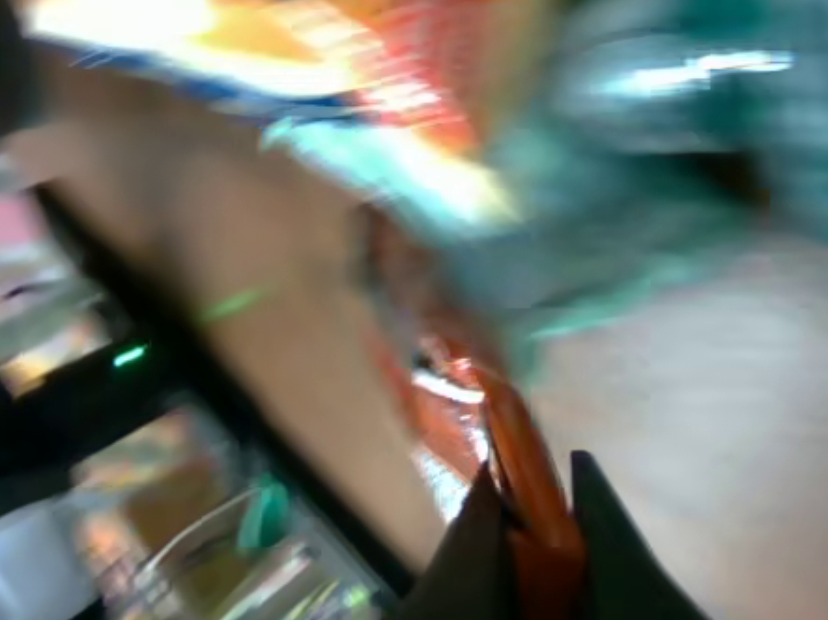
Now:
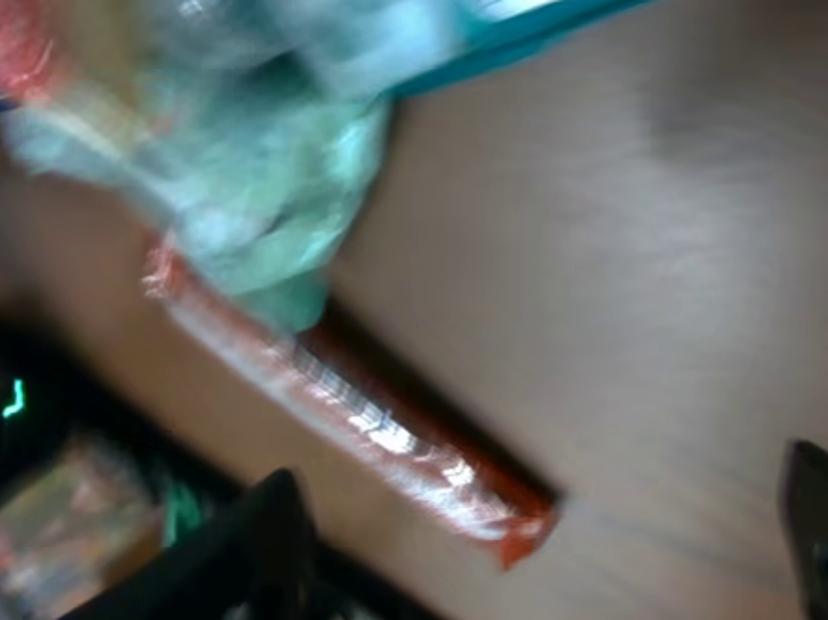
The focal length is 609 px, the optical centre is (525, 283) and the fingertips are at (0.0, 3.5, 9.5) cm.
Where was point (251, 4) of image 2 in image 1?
[721, 112]
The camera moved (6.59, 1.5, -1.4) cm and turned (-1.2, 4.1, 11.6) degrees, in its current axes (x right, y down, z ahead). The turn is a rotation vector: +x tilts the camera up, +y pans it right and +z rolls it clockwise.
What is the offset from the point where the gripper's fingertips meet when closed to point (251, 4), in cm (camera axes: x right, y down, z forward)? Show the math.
In image 1: (721, 112)
Lens distortion: small
Without the rotation = (721, 112) rotated by (1.2, -4.1, -11.6) degrees = (636, 70)
Shift in x = 636 - 251 = 385 px
Pixels from centre = 636 - 525 = 111 px
Depth = (focal length * move right - pixels from centre * move ahead) / shift = (609 * 6.59 - 111 * (-1.4)) / 385 = (4013.31 - (-155.4)) / 385 = 4168.71 / 385 = 10.8 cm
Right of the camera = (x - centre x) * depth / focal length = (251 - 525) * 10.8 / 609 = -4.9 cm
Down from the camera = (y - centre y) * depth / focal length = (4 - 283) * 10.8 / 609 = -4.9 cm
From the fingertips = (right, down, depth) - fingertips = (-4.9, -4.9, 10.8) - (0.0, 3.5, 9.5) = (-4.9, -8.4, 1.3) cm
Would closing now pinch that exact spot? no
